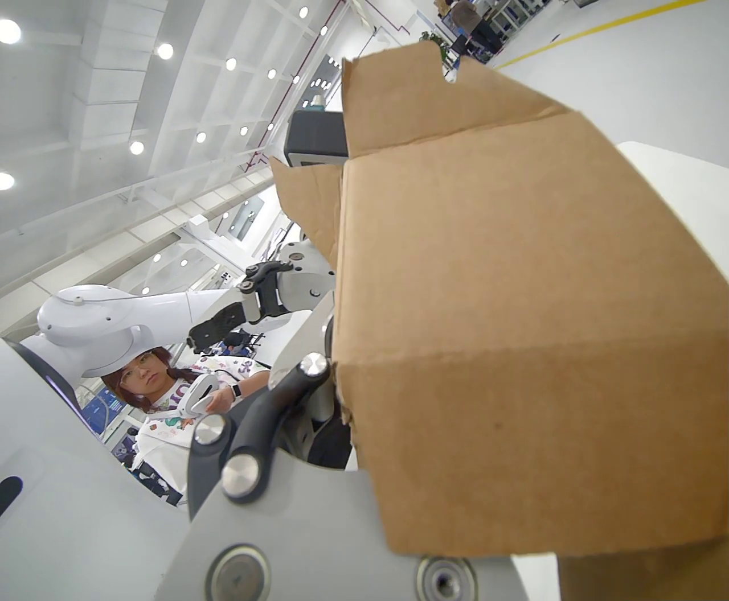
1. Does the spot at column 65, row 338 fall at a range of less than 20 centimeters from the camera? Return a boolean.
false
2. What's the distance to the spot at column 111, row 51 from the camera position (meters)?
Depth: 3.172 meters.
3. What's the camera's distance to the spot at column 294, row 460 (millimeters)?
The depth is 62 millimeters.
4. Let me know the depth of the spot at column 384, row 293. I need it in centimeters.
Looks like 6.5 centimeters.
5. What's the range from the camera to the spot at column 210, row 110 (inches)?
Roughly 199.3 inches.
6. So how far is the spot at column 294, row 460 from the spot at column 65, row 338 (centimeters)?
Straight line: 48.9 centimeters.
